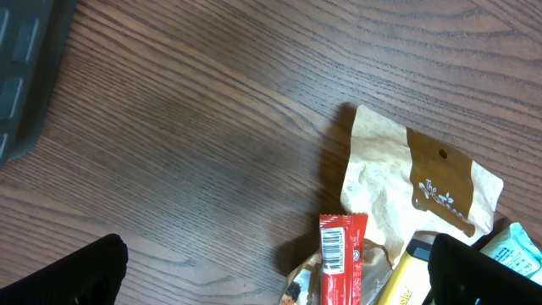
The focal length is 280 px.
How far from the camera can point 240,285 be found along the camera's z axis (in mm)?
249

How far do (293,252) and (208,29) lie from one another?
0.194 meters

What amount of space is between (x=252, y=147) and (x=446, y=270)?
0.159 meters

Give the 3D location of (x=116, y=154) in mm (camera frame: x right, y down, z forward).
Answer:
(-124, 1, 218)

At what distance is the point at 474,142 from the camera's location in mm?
224

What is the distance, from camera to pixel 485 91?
0.706 feet

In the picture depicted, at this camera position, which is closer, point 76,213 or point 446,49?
point 446,49

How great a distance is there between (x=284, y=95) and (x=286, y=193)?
0.080m

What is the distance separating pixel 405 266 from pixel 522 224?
140mm

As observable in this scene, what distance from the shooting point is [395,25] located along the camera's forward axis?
0.665ft

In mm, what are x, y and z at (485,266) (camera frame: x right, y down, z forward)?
(54, 28, 68)

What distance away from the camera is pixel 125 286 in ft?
0.808

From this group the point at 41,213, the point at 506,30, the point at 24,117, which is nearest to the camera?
the point at 24,117

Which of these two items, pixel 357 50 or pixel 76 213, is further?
pixel 76 213

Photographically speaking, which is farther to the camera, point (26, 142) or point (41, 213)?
point (41, 213)

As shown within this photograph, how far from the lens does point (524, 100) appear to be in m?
0.218

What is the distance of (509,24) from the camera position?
0.672 ft

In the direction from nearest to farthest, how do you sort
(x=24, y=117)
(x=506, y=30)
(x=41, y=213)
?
(x=24, y=117)
(x=506, y=30)
(x=41, y=213)

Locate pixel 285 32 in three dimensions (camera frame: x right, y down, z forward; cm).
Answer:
(1.0, -8.9, 20.1)

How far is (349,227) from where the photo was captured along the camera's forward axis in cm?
18.8

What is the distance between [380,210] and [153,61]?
0.638 ft

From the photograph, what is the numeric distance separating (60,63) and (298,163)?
0.637 ft

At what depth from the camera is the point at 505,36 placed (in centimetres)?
20.6
